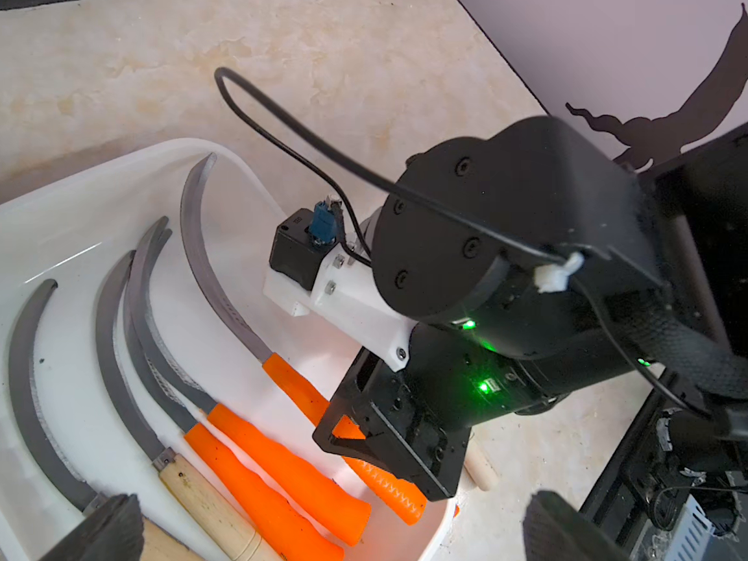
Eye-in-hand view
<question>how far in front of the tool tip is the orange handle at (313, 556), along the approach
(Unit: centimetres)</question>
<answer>Something like 12.9 centimetres.</answer>
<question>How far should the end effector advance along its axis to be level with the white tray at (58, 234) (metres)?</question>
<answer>About 0.252 metres, forward only.</answer>
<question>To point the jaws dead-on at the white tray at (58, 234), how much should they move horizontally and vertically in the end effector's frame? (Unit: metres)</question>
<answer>Aligning the claw with the white tray at (58, 234) in gripper coordinates takes 0.209 metres left and 0.040 metres down.</answer>
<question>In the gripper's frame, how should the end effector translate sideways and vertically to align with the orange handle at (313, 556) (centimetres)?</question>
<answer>Move the gripper 1.1 centimetres left and 22.0 centimetres down.</answer>
